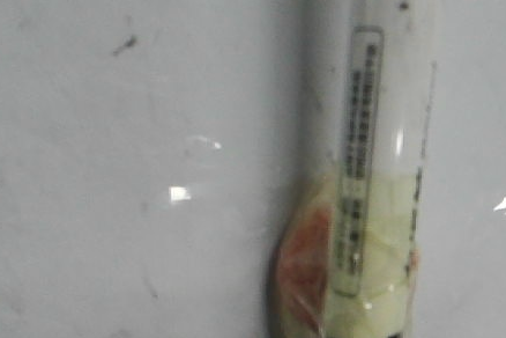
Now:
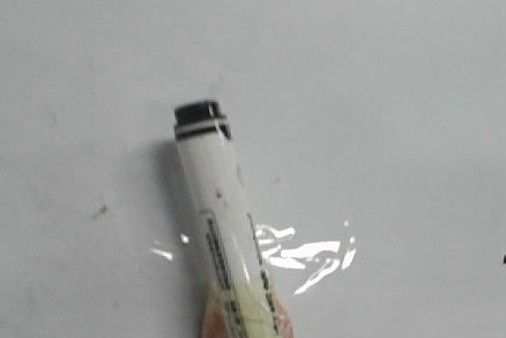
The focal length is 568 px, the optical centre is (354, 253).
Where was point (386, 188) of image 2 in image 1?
out of view
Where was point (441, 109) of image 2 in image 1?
out of view
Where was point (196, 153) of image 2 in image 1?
out of view
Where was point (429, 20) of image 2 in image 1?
out of view
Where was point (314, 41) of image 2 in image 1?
out of view
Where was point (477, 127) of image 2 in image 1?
out of view
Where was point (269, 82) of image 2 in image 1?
out of view
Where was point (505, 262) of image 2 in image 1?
out of view
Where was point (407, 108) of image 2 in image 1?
out of view
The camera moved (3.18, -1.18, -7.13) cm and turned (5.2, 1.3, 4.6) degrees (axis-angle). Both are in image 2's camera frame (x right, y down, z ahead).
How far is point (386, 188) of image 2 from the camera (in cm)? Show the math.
Match in image 1: out of view, so can't triangulate
Depth by eye ≈ 21.0 cm
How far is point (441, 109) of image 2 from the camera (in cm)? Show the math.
Match in image 1: out of view, so can't triangulate
Depth by eye ≈ 21.4 cm
